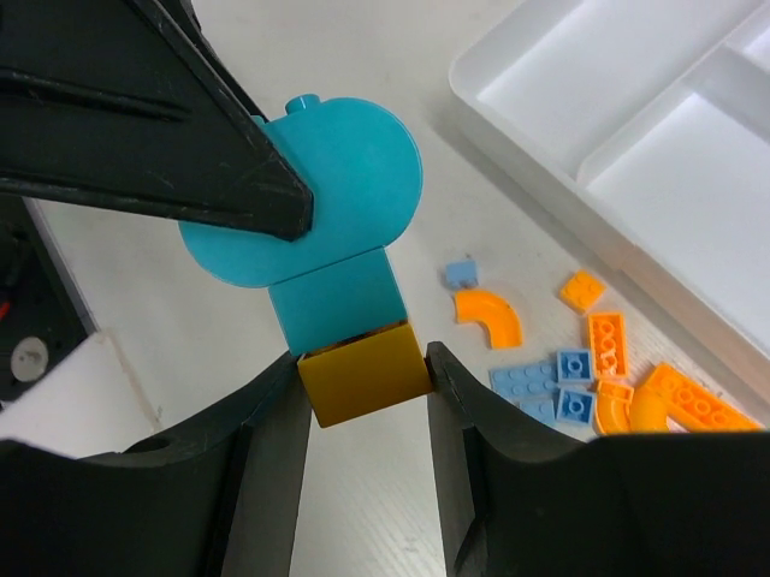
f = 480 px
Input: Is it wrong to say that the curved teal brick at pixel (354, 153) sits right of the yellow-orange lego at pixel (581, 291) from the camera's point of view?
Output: yes
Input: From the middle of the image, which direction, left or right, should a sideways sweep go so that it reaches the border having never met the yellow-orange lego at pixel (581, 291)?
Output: left
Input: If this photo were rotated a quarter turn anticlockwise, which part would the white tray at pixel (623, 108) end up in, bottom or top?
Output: top
